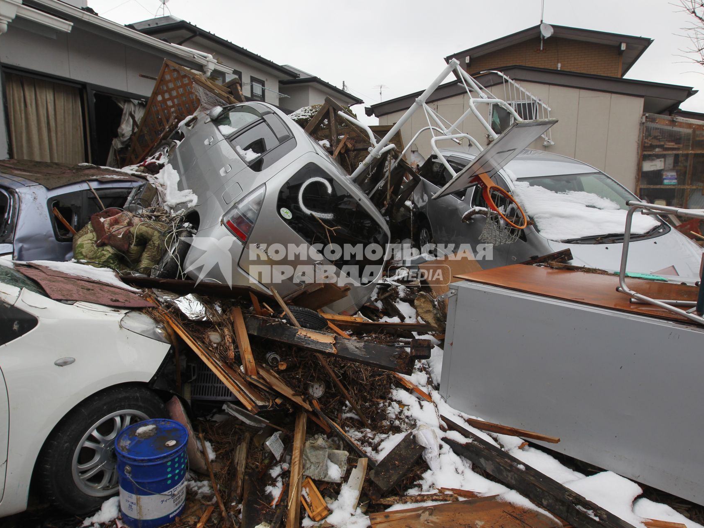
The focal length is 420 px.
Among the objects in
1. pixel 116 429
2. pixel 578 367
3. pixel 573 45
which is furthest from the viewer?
pixel 573 45

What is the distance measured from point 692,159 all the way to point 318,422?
11.0 meters

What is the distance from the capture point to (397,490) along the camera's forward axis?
8.14ft

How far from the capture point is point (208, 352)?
265cm

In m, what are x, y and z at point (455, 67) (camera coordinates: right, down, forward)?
(1.13, -2.15, 4.62)

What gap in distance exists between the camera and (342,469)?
8.32ft

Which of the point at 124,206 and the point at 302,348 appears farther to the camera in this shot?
the point at 124,206

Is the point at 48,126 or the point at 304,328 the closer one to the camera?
the point at 304,328

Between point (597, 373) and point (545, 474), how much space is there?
2.31 ft

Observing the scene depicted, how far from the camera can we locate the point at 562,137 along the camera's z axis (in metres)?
10.3

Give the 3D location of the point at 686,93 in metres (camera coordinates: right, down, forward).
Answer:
(7.67, -3.92, 9.95)

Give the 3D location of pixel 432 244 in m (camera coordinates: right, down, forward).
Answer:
(1.25, -0.30, 6.56)

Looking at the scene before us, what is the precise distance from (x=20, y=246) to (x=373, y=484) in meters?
3.51

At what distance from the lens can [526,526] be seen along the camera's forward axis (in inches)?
87.8

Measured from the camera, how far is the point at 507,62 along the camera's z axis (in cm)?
1391

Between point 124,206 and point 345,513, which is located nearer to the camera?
point 345,513

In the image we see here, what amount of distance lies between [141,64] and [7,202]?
5.63m

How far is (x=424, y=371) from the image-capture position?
12.4 feet

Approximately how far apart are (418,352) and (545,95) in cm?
979

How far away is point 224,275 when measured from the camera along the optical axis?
350cm

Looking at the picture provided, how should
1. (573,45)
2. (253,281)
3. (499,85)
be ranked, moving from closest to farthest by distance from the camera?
(253,281), (499,85), (573,45)

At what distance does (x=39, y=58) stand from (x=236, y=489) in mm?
7282

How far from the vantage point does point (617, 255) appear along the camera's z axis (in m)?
4.26
